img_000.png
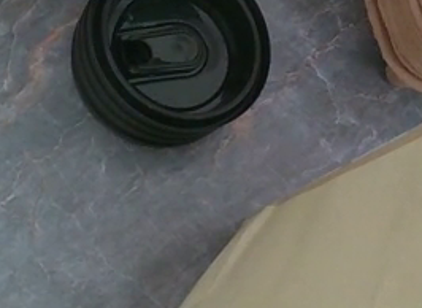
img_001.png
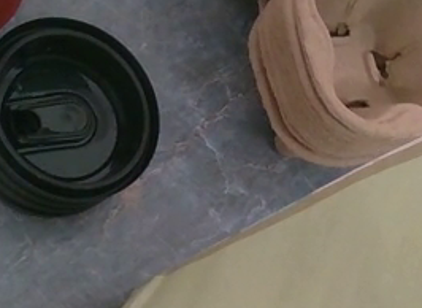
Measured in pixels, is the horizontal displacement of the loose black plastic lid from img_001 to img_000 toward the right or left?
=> right
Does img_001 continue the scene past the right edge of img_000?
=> yes
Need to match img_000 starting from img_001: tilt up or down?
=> down
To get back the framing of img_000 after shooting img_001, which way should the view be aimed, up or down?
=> down
